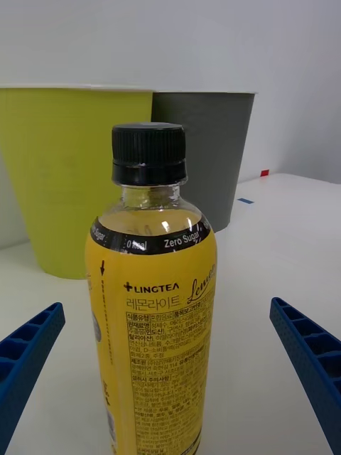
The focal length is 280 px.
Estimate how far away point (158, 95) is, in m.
0.39
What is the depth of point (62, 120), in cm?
27.1
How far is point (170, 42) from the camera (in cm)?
51.2
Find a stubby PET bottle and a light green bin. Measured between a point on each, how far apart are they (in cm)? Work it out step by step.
Stubby PET bottle: pixel (152, 313), depth ≈ 11.2 cm
Light green bin: pixel (67, 178), depth ≈ 30.3 cm
Offset across the image ≈ 13.8 cm
Depth offset = 30.3 - 11.2 = 19.1 cm
Total distance = √(offset across the image² + depth offset²) = √(13.8² + 19.1²) = 23.6 cm
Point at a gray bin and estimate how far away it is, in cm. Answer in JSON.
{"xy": [209, 153], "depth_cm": 42.5}
